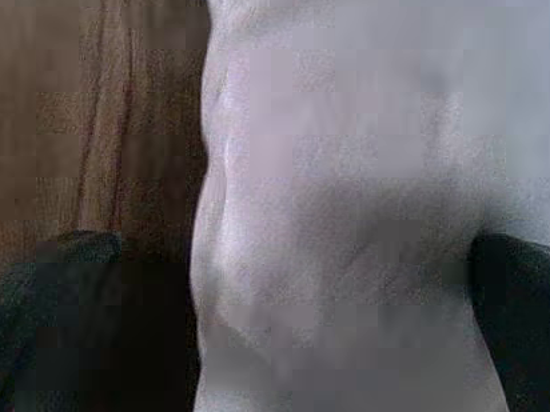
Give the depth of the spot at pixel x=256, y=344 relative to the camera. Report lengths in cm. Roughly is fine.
Estimated at 10 cm.
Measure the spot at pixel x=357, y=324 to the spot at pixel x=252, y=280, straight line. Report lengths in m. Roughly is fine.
Just about 0.02 m.
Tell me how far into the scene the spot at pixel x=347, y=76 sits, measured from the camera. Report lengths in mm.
I'd say 108 mm.
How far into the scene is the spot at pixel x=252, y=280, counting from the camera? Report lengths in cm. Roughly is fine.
Approximately 10 cm.
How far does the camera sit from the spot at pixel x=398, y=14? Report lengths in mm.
About 109 mm.
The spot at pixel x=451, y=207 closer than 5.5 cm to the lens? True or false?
false
